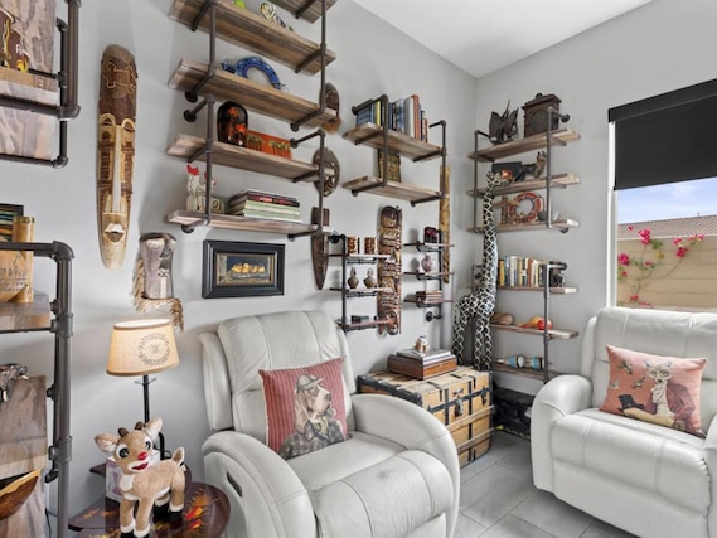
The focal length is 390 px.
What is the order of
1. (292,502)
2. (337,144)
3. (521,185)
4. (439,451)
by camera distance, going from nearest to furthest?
(292,502) → (439,451) → (337,144) → (521,185)

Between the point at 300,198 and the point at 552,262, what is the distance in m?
2.03

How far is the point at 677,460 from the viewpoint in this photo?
1726mm

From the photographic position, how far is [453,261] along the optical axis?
3304 mm

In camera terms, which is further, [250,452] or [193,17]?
[193,17]

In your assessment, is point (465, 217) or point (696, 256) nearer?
point (696, 256)

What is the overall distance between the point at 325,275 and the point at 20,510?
1716 millimetres

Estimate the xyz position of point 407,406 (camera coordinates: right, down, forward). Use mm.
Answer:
(237, 668, 1895)

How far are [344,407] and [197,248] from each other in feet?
3.54

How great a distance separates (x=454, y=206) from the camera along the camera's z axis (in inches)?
131

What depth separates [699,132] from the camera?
2483mm

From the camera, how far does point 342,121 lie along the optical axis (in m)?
2.58

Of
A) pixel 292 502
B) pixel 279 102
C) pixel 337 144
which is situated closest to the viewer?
pixel 292 502

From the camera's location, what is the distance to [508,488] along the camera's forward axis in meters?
2.35

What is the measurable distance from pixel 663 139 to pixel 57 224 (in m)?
3.48

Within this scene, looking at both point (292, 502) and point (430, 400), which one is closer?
point (292, 502)

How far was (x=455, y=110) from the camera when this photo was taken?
3357mm

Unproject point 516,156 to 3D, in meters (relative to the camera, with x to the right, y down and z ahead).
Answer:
(1.33, -0.95, 3.32)

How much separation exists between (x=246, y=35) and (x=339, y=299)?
1.57m

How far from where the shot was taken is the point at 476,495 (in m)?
2.28

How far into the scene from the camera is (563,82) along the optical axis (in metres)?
3.03

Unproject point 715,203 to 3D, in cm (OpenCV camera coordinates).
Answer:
(226, -42, 251)

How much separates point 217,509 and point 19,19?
1457 millimetres
